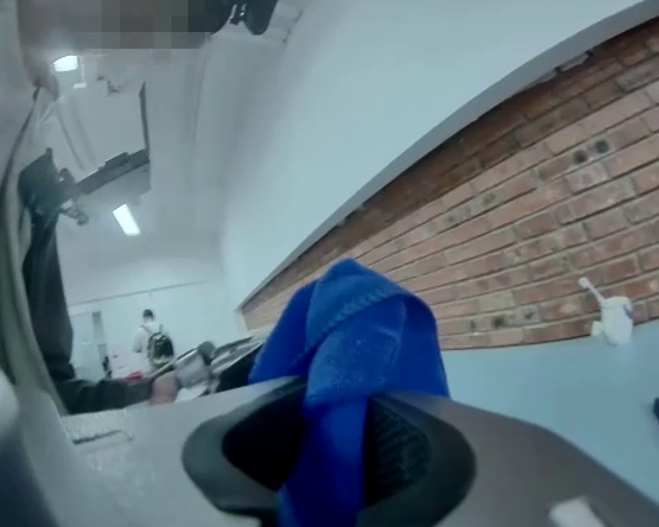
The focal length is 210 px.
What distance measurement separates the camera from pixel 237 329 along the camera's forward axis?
3491mm

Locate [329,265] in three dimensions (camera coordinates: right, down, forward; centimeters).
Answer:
(0.0, 1.2, 125.3)

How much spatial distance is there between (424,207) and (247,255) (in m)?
1.928

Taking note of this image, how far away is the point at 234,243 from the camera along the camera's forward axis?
261.1 cm

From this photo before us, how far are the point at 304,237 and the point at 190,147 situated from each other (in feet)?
7.127

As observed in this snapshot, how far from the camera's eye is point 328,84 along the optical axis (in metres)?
0.834

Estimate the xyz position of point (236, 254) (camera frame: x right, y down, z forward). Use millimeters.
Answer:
(-1212, -126, 2625)

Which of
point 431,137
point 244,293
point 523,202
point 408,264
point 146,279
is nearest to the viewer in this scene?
point 523,202

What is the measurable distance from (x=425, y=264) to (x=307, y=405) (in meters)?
0.759

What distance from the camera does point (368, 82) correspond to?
658 millimetres

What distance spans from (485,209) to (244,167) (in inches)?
81.14

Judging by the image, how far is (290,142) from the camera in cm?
116.9

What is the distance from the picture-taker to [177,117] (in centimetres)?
167.3

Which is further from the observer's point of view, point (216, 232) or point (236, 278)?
point (216, 232)

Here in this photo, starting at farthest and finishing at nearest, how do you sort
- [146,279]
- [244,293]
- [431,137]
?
[146,279], [244,293], [431,137]

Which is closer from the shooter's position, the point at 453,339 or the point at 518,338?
the point at 518,338

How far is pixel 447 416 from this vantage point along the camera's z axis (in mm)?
60

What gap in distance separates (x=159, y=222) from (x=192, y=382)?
4305 mm

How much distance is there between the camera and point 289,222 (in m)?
1.295

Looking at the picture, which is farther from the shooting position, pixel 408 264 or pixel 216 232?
pixel 216 232

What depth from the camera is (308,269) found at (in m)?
1.459

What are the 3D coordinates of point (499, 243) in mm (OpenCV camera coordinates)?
(503, -67, 525)

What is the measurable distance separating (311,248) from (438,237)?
2.820 feet
